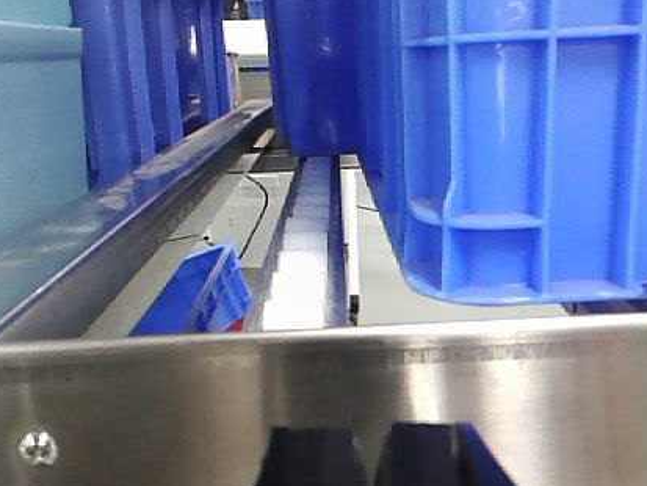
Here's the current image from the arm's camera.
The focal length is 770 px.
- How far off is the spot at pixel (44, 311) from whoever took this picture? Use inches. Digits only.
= 11.2
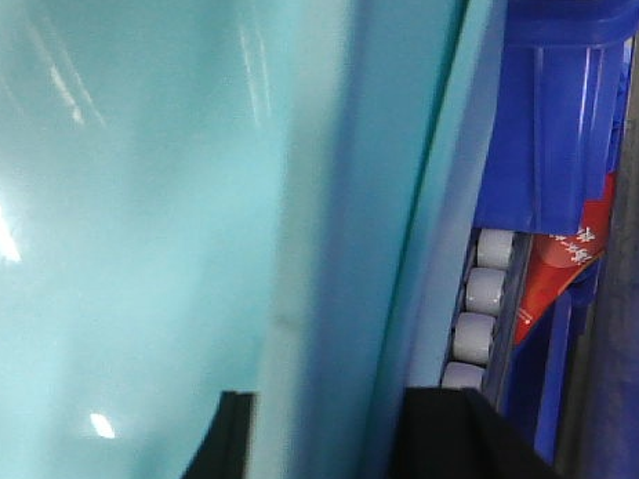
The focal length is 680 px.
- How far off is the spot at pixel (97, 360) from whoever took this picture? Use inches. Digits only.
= 8.6
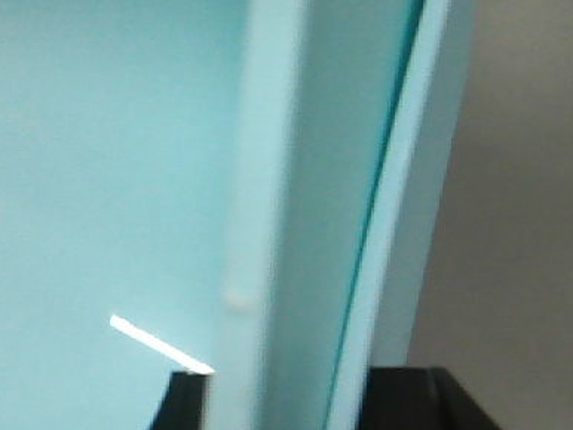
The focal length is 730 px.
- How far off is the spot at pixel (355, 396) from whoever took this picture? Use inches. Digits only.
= 3.9
